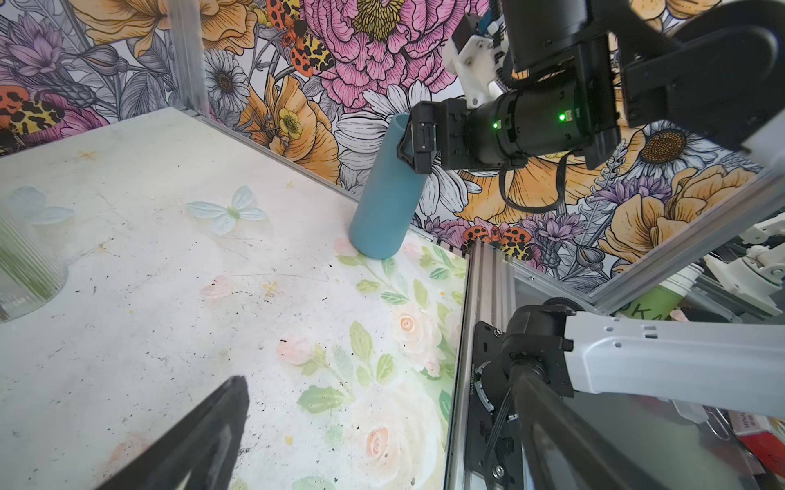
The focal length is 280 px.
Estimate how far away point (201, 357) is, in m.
0.308
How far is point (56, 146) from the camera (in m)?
0.431
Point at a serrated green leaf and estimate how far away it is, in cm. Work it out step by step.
Location: (317, 399)
Edges: (299, 397), (343, 402)
Apparent span = √((343 − 299)² + (402 − 397)²) = 44 px
Real span ≈ 5.0 cm
Distance = focal length × real span ÷ apparent span = 280 × 5.0 ÷ 44 = 31.8 cm
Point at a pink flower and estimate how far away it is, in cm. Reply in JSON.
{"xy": [385, 38], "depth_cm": 47.2}
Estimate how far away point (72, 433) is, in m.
0.240
